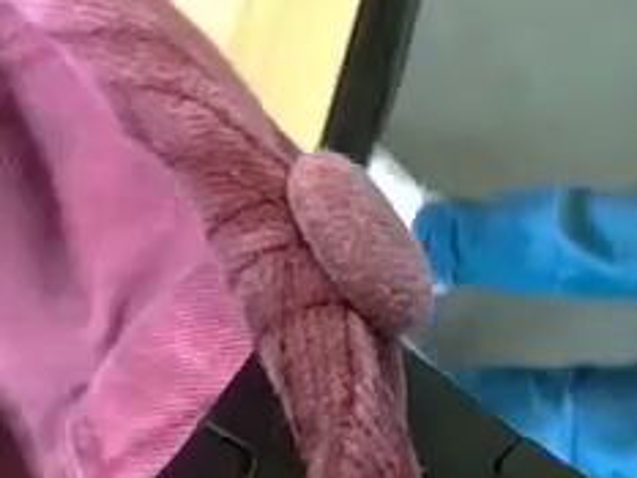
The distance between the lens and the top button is 91 millimetres.
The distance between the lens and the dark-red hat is 134 millimetres.
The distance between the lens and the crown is 73 millimetres.
